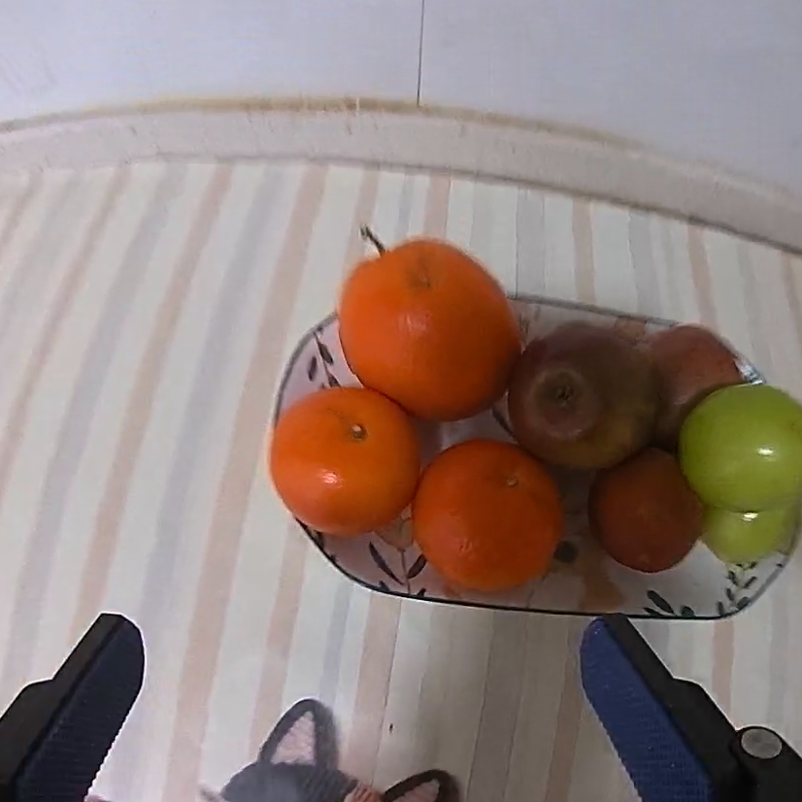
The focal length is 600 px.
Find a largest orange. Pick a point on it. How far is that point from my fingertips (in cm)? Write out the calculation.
Where the fingertips would meet: pixel (359, 606), depth ≈ 13.1 cm
Largest orange: pixel (427, 327), depth ≈ 23.5 cm
Forward = object depth − fingertip depth = 23.5 − 13.1 = 10.4 cm
Right of the fingertips ≈ 2.7 cm
Down from the fingertips ≈ -8.4 cm
Total distance = √(forward² + right² + down²) = √(10.4² + 2.7² + (-8.4)²) = 13.6 cm
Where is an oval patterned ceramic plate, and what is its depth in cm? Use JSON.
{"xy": [584, 582], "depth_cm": 25.9}
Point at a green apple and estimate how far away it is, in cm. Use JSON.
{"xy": [751, 446], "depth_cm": 19.4}
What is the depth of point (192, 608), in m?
0.275
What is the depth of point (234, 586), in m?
0.279
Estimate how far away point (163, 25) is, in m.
0.279
